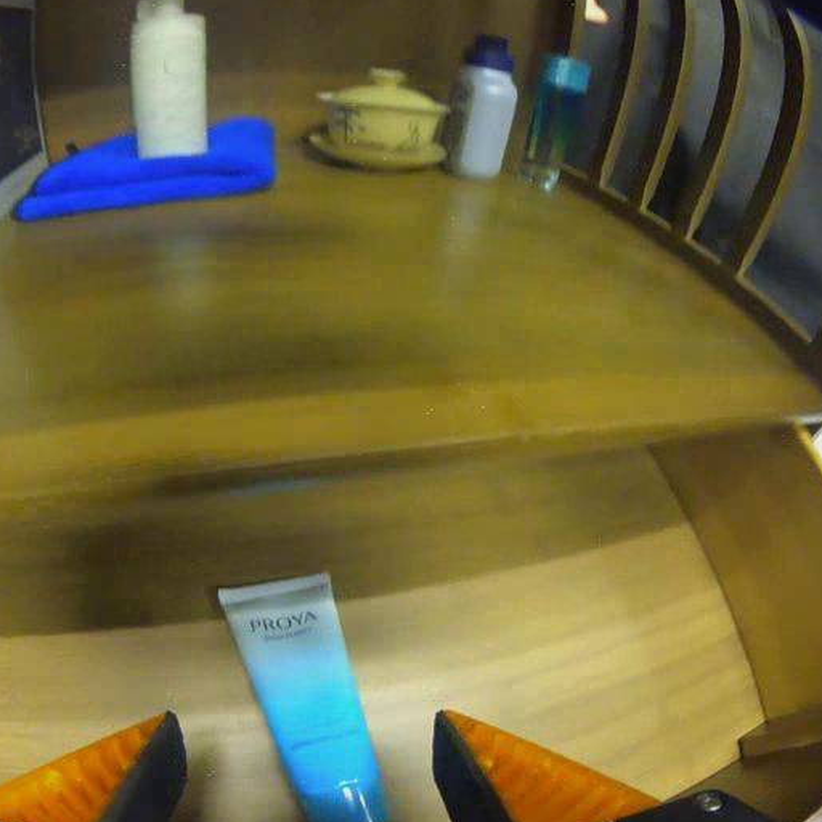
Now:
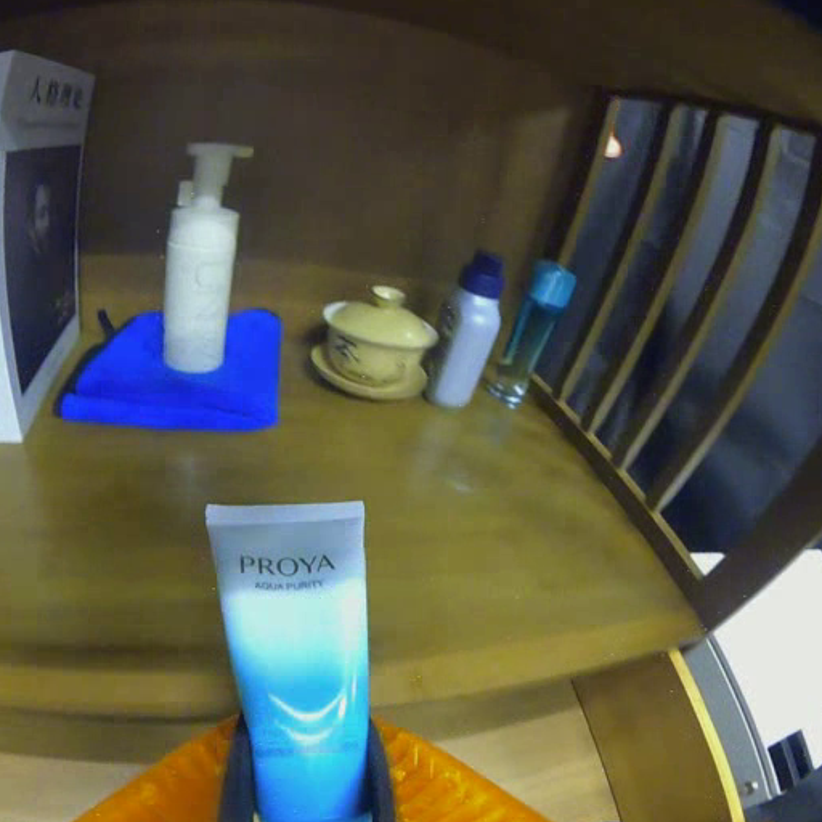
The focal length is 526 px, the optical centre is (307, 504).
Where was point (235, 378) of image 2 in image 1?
[221, 151]
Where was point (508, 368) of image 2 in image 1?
[533, 157]
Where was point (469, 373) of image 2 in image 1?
[493, 142]
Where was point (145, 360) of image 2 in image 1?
[117, 158]
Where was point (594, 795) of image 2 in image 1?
[724, 644]
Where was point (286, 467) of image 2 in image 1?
[292, 221]
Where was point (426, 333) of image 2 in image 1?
[437, 105]
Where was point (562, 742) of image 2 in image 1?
[676, 568]
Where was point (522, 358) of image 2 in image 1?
[547, 146]
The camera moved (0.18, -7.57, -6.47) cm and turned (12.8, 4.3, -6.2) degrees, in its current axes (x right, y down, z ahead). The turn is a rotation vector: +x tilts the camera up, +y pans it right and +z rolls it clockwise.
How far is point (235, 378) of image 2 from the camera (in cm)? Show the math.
Match in image 1: (221, 151)
Lens distortion: too large to triangulate
Depth ≈ 33.2 cm
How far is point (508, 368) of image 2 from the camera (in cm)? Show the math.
Match in image 1: (533, 157)
Lens distortion: too large to triangulate
Depth ≈ 40.2 cm
